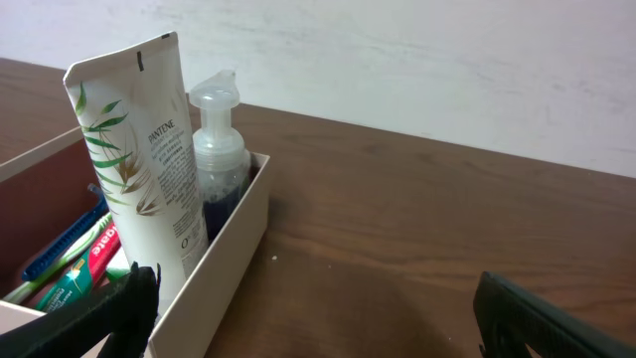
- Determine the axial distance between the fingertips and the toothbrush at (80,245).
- approximately 164 mm
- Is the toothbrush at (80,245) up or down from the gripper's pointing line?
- down
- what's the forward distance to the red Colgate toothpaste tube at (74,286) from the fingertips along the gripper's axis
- approximately 121 mm
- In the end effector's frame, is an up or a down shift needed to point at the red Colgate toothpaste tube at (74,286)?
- down
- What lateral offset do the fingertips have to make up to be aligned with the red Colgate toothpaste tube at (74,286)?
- 192 mm left
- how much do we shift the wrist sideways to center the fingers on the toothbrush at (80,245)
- 213 mm left
